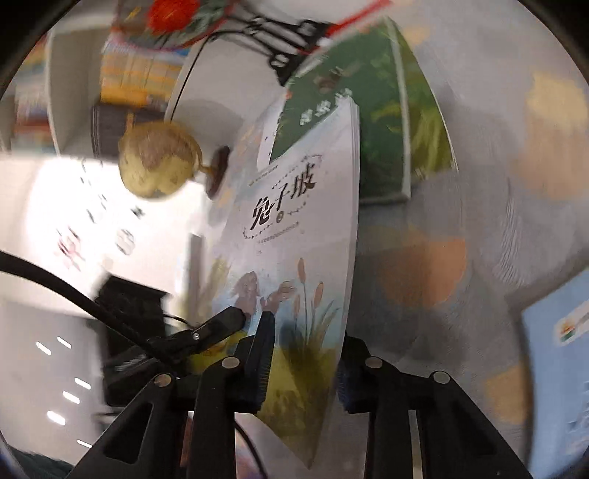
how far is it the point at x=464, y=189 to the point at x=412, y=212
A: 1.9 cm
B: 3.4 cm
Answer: B
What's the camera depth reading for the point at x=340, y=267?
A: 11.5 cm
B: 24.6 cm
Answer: A
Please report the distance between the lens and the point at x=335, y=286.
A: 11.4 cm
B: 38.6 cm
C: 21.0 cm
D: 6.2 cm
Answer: A
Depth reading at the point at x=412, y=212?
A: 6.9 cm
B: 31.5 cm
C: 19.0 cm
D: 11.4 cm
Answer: D
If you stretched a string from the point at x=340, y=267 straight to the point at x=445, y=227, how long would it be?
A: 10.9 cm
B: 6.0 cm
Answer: B
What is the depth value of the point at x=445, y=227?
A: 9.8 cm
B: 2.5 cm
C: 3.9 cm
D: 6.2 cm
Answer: A
